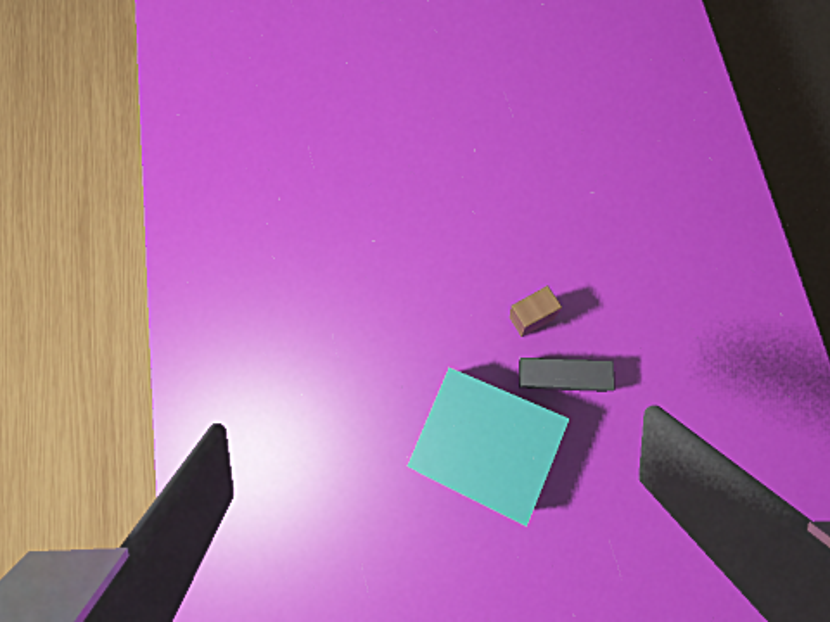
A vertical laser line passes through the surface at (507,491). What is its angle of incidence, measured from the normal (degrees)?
0°.
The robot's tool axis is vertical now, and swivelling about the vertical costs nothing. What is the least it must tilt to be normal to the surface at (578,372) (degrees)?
0°.
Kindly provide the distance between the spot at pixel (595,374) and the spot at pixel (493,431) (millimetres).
79mm.
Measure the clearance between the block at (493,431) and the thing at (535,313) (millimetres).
45mm.
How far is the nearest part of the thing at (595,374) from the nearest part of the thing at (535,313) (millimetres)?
19mm.
